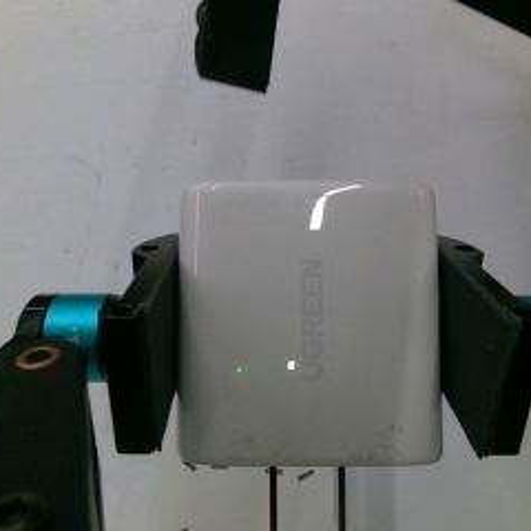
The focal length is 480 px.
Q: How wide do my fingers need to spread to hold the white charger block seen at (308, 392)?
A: The white charger block seen at (308, 392): about 51 mm.
